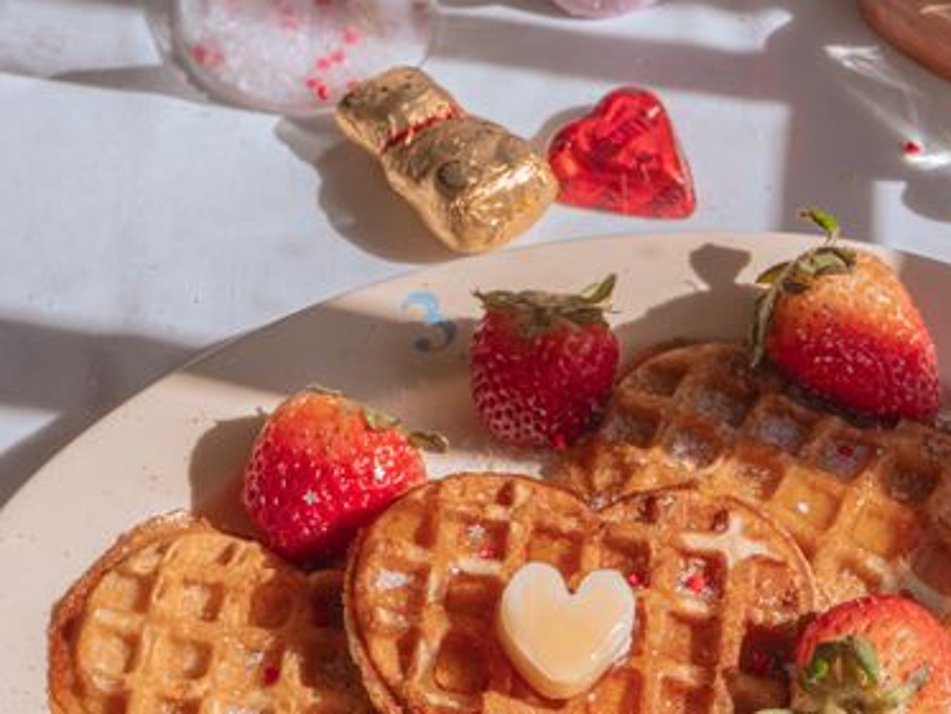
[request] Ignore everything else; how wide is the red foil wrapped heart candy? (Unit: centimetres) Digits only.
[reply] 3.5
[request] How wide does the gold foil wrapped chocolate bunny at [447, 159] measure? (Unit: centimetres) Digits only.
[reply] 2.5
[request] Whats the length of the gold foil wrapped chocolate bunny at [447, 159]
(Unit: centimetres) Digits only.
[reply] 5.1
